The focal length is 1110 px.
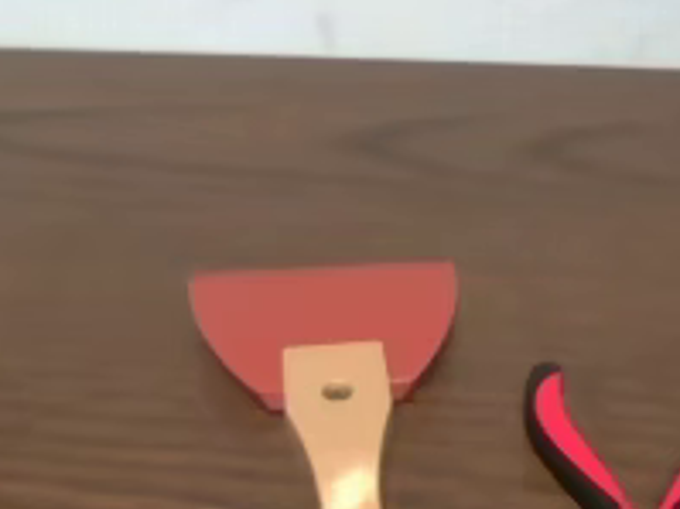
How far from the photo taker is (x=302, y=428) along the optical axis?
13.60 inches

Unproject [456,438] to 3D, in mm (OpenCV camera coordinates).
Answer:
(39, 61, 363)

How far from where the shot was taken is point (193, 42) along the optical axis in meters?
0.630

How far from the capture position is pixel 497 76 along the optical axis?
0.600 metres

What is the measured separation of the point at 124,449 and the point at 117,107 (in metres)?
0.255

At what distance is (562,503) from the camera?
13.18 inches

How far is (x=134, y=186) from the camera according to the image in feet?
1.671

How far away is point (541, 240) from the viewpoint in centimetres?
46.1

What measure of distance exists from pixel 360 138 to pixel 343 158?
21 millimetres

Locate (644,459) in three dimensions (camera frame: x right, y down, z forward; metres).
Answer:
(0.099, 0.066, 0.349)

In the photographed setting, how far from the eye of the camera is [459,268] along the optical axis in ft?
1.469

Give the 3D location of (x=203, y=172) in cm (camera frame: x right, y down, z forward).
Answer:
(-6.0, -3.7, 52.0)

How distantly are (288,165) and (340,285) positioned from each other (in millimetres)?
121

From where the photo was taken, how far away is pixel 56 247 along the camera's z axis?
0.470 meters

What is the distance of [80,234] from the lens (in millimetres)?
477

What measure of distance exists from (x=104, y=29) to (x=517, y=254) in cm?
29.5
